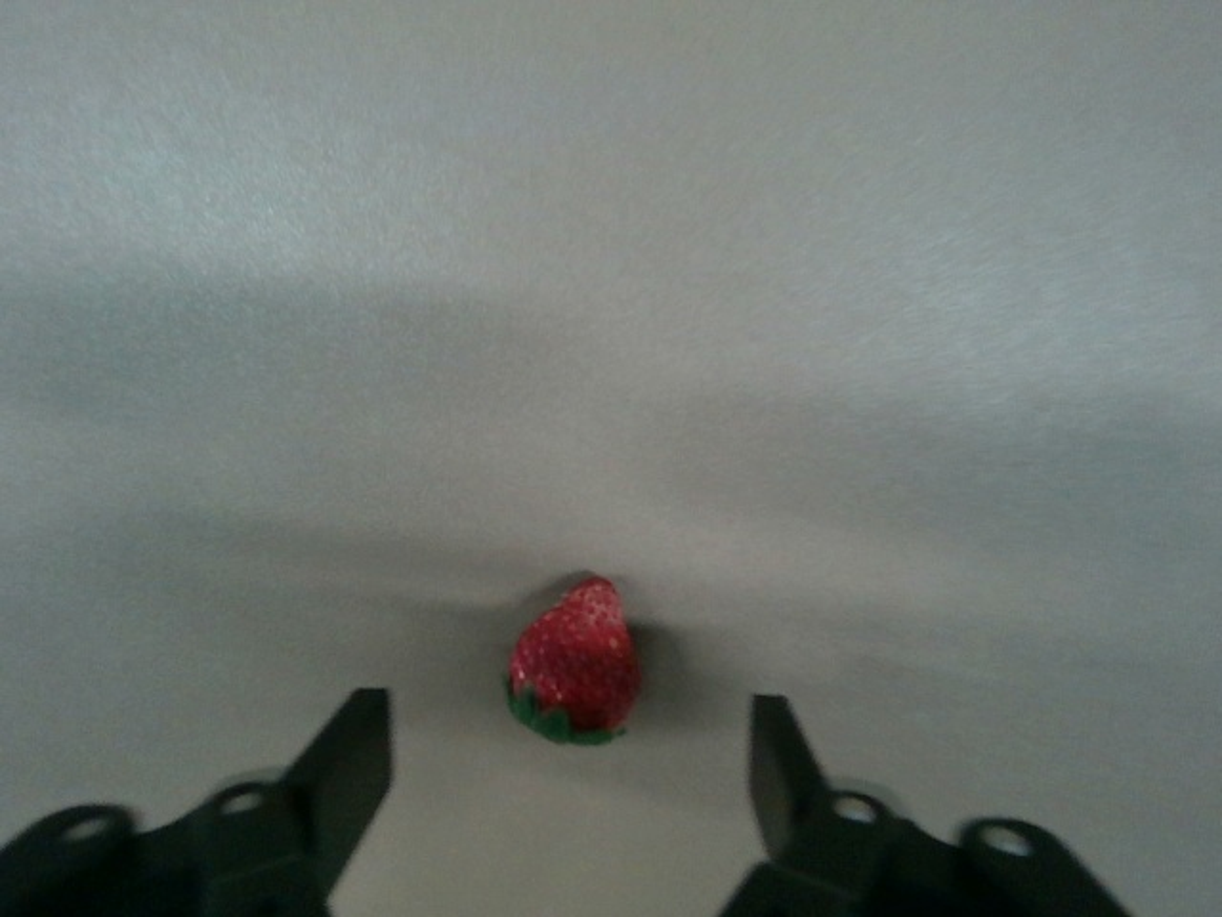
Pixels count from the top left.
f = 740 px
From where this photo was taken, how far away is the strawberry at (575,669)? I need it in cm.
16.8cm

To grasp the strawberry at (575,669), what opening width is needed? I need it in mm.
31mm

